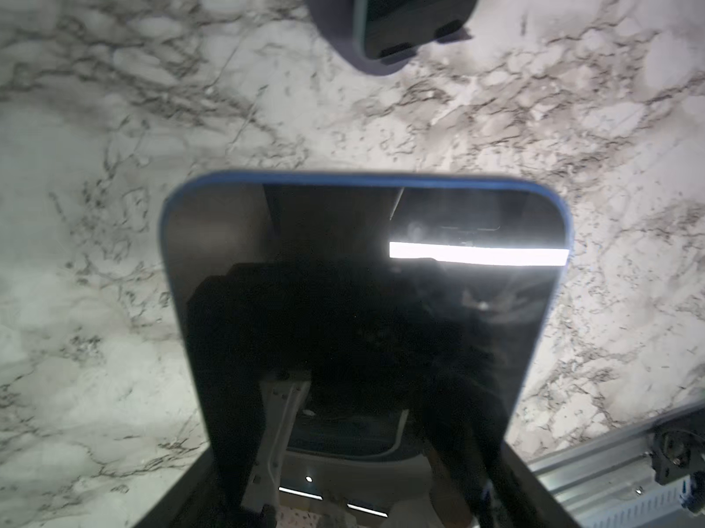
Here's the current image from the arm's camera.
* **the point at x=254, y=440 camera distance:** 7.2 cm
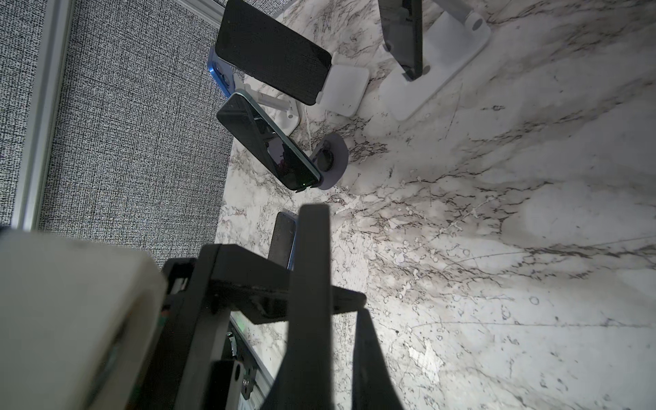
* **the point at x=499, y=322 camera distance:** 19.0 cm
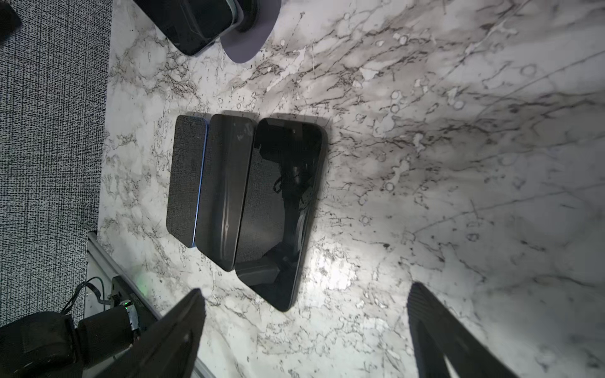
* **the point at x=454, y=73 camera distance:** 11.9 cm
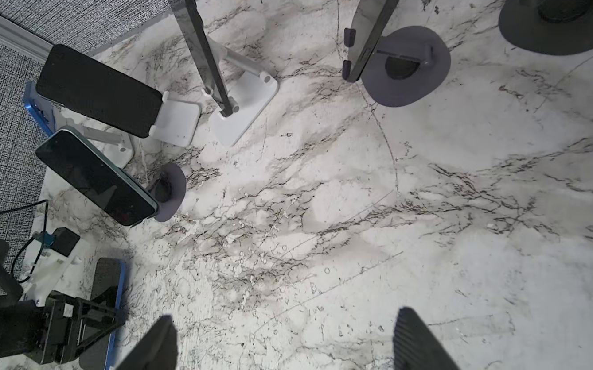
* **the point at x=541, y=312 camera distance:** 24.1 cm
